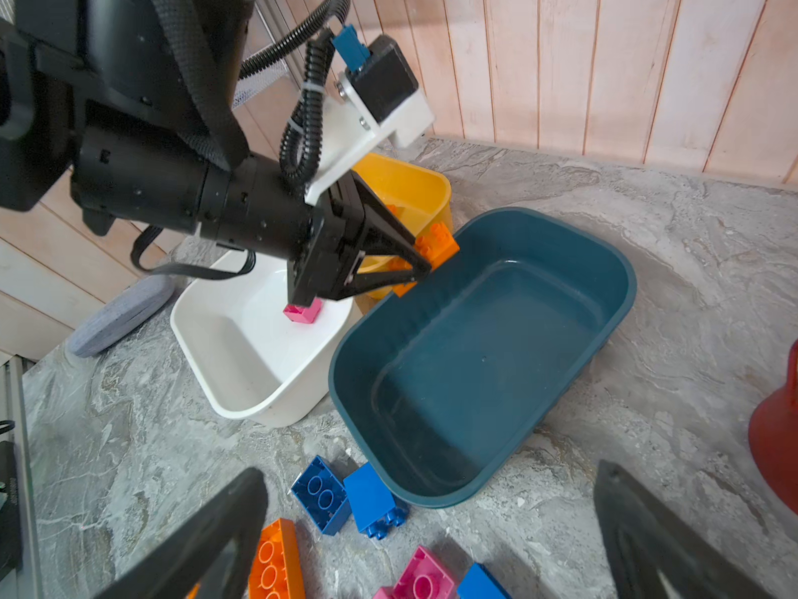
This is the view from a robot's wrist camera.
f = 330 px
> For the next grasp on the white tub located at (239,352), shift left or shift right?
left
> What forward distance along the gripper's pointing direction separates the fingertips from the white tub located at (239,352), in centimeters?
about 28.6 centimetres
